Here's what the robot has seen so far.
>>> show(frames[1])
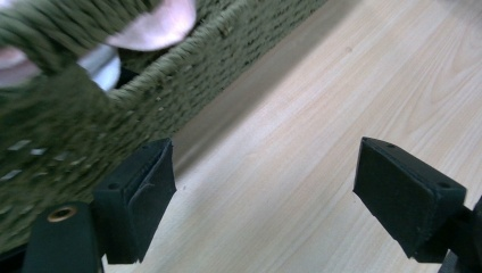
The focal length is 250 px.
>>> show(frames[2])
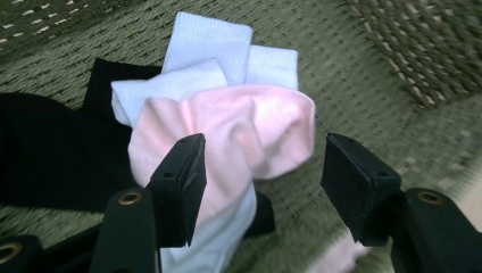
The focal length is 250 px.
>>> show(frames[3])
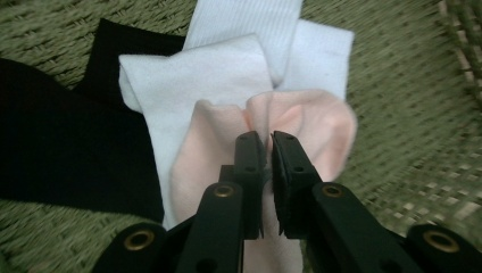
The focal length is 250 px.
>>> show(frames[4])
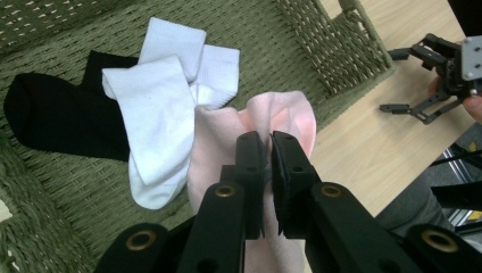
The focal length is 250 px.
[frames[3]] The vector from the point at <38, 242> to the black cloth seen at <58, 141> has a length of 7cm.
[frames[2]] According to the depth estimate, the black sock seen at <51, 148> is 18cm from the camera.
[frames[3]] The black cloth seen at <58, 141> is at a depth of 14cm.
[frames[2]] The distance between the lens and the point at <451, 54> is 22cm.
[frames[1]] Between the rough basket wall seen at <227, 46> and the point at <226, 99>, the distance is 5cm.
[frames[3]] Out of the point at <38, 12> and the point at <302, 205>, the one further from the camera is the point at <38, 12>.
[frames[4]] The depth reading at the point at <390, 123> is 41cm.
